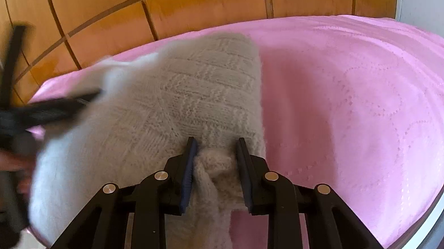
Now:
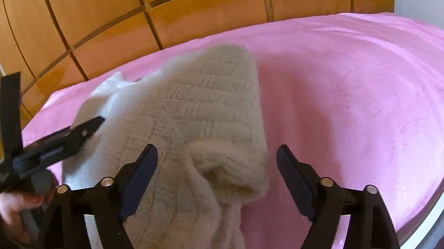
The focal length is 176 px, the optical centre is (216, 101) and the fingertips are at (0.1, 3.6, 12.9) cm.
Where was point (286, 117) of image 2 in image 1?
[284, 111]
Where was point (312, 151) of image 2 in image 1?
[309, 149]
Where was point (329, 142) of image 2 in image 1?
[330, 140]
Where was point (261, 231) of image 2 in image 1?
[248, 237]
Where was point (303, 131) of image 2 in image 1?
[301, 127]
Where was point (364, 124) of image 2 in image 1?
[368, 122]
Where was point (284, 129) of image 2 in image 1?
[281, 125]
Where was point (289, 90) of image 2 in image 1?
[287, 83]
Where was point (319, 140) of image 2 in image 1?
[319, 138]
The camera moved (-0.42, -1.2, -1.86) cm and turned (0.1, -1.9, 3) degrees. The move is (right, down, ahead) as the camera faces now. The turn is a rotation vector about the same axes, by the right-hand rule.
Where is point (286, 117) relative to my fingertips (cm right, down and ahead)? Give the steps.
Same point in image 1: (284, 111)
Lens distortion: small
Corrected for the turn = (284, 111) rotated by (-0.1, 1.9, -3) degrees = (291, 108)
Shift in y = 108 − 117 = -9 px, too small to triangulate
Depth by eye ≈ 18.7 cm
Right of the camera ≈ 8.0 cm
Down from the camera ≈ 1.7 cm
From the fingertips = (right, down, depth) − fingertips = (8.0, 1.7, 18.7) − (0.1, 3.6, 12.9) = (7.9, -1.9, 5.8) cm
Is that point where the fingertips would close? no
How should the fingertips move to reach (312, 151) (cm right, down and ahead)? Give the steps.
Same point in image 1: (309, 149)
Lens distortion: too large to triangulate
Depth by eye ≈ 15.0 cm
Right of the camera ≈ 9.5 cm
Down from the camera ≈ 4.9 cm
From the fingertips = (right, down, depth) − fingertips = (9.5, 4.9, 15.0) − (0.1, 3.6, 12.9) = (9.4, 1.3, 2.1) cm
Is that point where the fingertips would close? no
